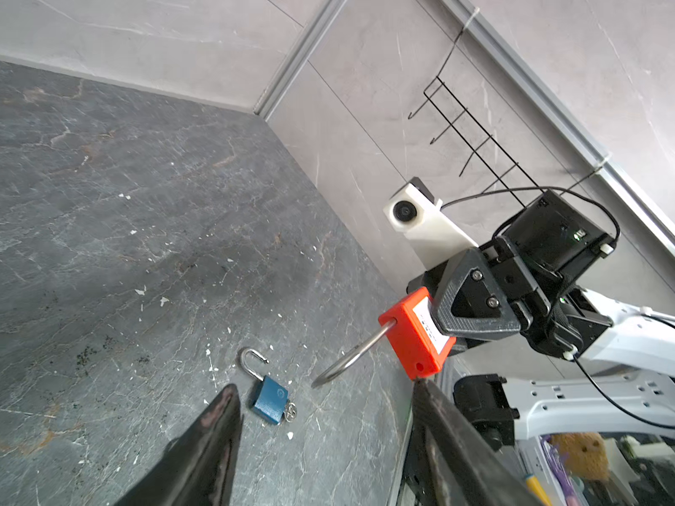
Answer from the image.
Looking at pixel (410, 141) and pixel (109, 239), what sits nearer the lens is pixel (109, 239).
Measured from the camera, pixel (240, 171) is 0.555m away.
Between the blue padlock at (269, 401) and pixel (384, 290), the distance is 0.427m.
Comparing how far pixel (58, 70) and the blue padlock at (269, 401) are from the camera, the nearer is the blue padlock at (269, 401).
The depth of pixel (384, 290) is 0.699m.
